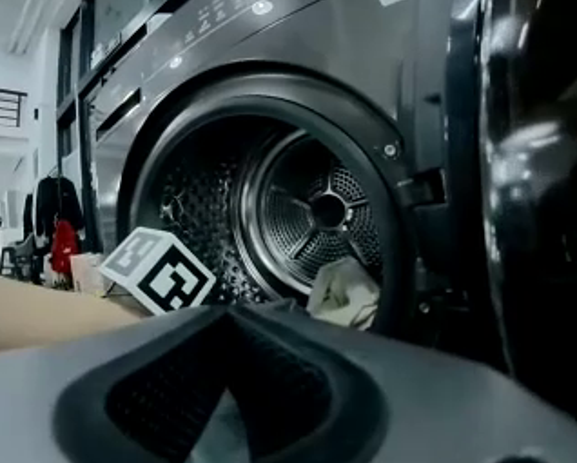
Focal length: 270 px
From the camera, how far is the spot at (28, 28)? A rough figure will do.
260 centimeters
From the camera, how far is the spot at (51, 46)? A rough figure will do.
280 centimeters
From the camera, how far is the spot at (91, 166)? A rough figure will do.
265 centimeters
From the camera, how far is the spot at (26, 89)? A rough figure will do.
318 centimeters
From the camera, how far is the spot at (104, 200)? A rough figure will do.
42 centimeters
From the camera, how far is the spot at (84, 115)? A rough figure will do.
262 centimeters
